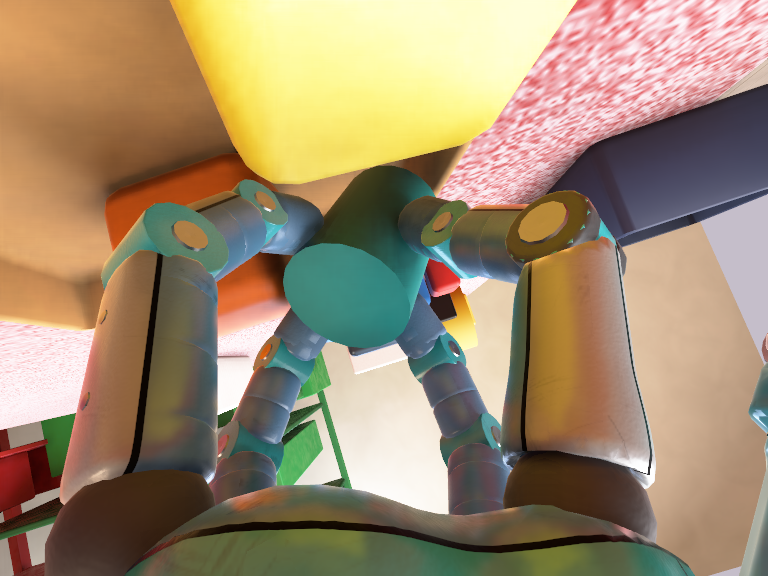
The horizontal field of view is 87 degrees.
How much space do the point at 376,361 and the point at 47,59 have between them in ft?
3.688

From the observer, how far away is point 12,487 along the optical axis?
1770mm

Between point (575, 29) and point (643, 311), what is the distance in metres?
3.722

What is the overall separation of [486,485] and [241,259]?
76 mm

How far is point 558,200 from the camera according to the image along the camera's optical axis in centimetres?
6.9

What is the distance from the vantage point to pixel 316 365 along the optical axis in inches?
103.33

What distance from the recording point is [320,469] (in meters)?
3.308

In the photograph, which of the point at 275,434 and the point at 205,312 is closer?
the point at 205,312

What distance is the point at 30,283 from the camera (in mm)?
154

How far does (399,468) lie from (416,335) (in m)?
3.448

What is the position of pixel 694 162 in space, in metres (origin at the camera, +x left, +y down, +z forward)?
(-0.181, -0.073, 0.238)

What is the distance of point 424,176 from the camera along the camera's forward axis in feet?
0.508

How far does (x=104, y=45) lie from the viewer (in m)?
0.081

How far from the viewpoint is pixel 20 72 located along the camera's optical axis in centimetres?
8.0

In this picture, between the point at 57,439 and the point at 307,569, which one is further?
the point at 57,439

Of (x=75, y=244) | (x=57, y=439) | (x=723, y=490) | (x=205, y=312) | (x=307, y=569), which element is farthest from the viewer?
(x=723, y=490)

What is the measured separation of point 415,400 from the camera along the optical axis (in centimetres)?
331.3

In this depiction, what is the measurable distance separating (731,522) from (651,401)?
1006mm

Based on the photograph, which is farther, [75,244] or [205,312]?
[75,244]

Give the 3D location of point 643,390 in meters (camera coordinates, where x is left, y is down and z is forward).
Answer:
(-2.027, 0.801, 3.185)

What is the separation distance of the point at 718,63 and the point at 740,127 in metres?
0.068

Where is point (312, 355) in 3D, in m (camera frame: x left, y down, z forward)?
(0.022, 0.021, 0.127)

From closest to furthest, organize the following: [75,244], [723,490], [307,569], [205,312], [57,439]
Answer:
[307,569] → [205,312] → [75,244] → [57,439] → [723,490]
